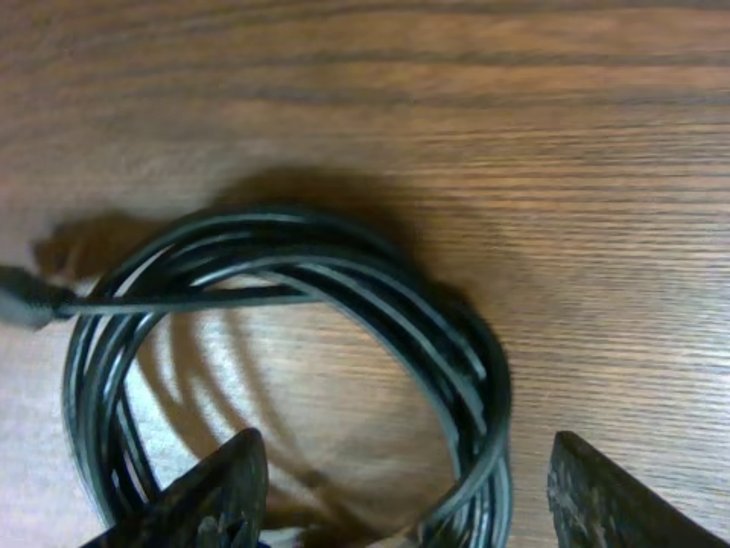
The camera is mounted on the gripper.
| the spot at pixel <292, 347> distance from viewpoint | 7 inches |
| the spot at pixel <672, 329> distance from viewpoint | 5 inches |
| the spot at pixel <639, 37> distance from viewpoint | 4 inches |
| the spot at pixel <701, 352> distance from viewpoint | 5 inches |
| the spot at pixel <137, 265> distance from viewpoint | 6 inches |
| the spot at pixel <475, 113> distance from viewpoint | 5 inches |
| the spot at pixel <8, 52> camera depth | 6 inches |
